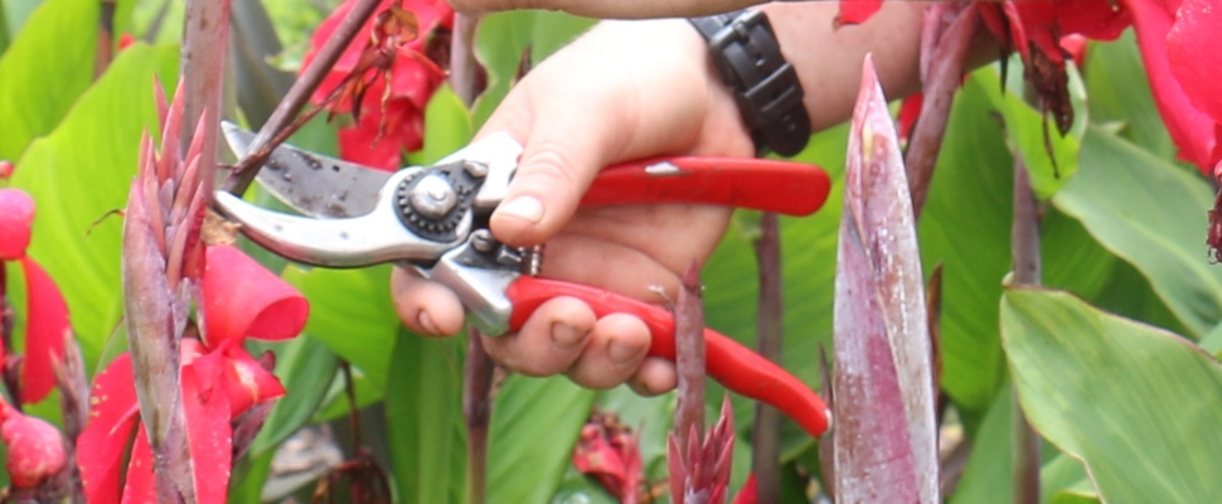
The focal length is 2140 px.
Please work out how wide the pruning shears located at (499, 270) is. 61 millimetres.
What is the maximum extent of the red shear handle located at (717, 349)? 112 millimetres.
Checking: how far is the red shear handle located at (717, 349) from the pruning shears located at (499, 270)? 77 millimetres.
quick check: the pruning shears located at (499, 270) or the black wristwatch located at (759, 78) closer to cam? The pruning shears.
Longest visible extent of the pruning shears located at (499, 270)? 196 millimetres.
